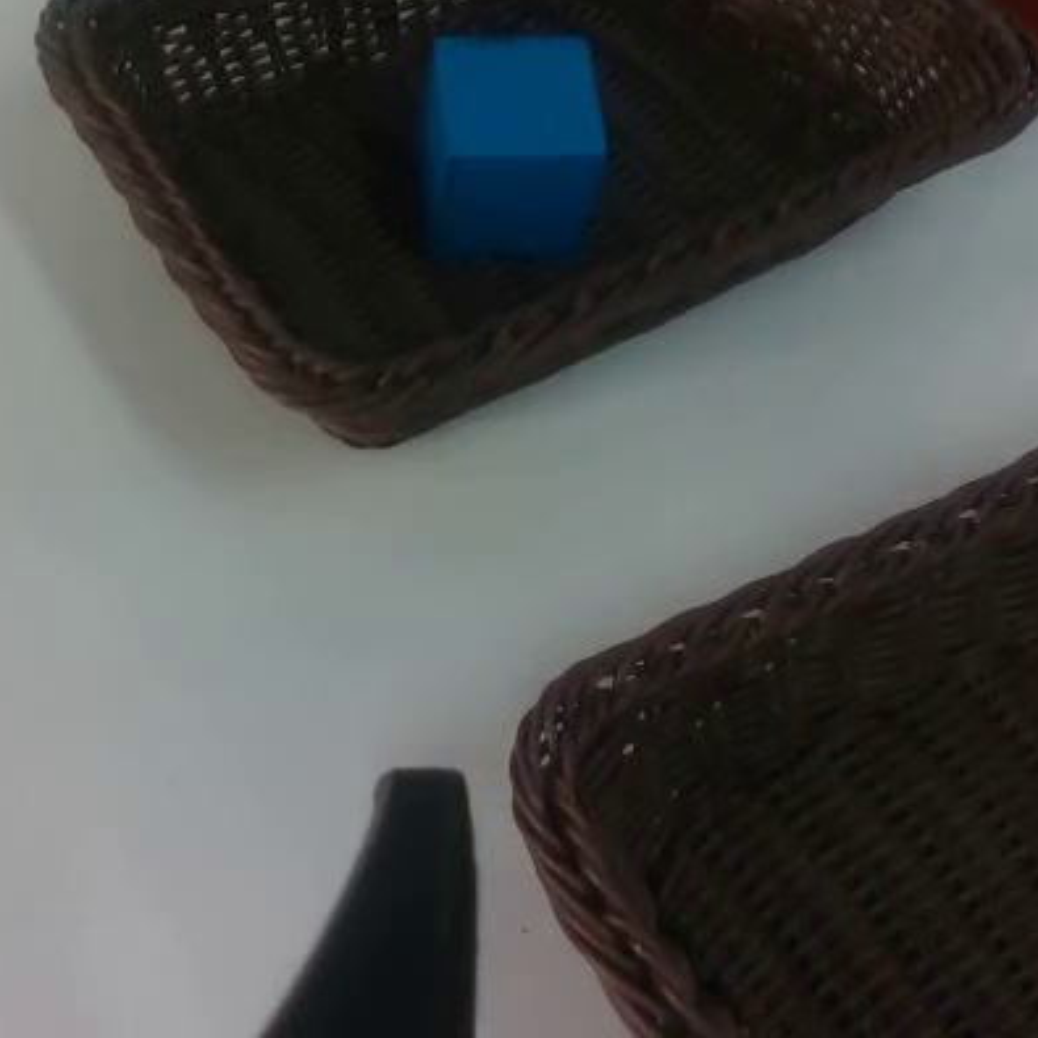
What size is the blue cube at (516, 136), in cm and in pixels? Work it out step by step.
Actual span ≈ 6.9 cm
Endpoints: (516, 38), (516, 256)
Span in the image = 256 − 38 = 218 px
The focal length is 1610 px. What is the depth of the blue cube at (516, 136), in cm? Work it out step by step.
Distance = focal length × actual span ÷ span in the image = 1610 × 6.9 ÷ 218 = 51.0 cm
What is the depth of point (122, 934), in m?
0.42
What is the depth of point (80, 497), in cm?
49.2
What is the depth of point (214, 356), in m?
0.53
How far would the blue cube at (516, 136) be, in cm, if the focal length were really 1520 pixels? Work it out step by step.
Distance = focal length × actual span ÷ span in the image = 1520 × 6.9 ÷ 218 = 48.1 cm
